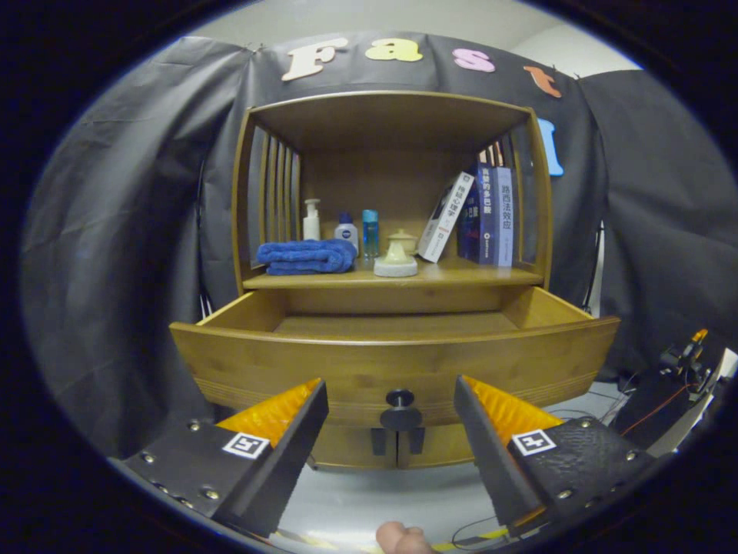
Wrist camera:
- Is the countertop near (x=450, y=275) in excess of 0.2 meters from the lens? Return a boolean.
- True
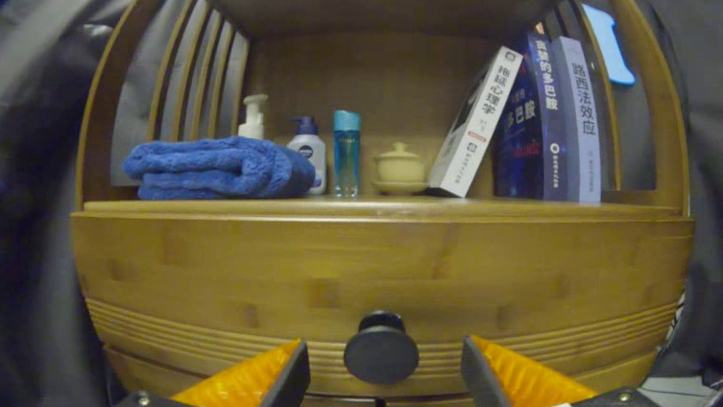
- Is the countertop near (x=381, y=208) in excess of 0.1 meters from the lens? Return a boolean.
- True
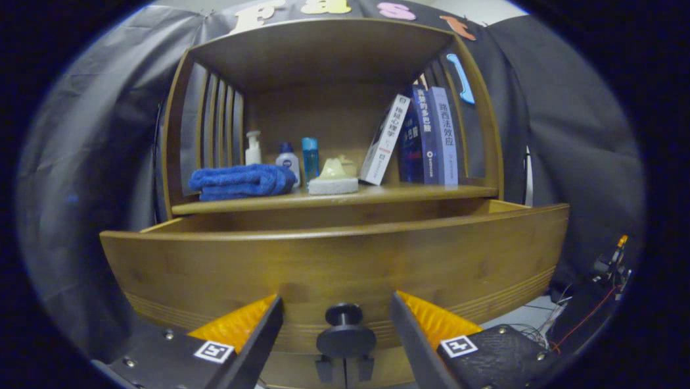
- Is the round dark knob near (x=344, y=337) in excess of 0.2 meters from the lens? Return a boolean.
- False
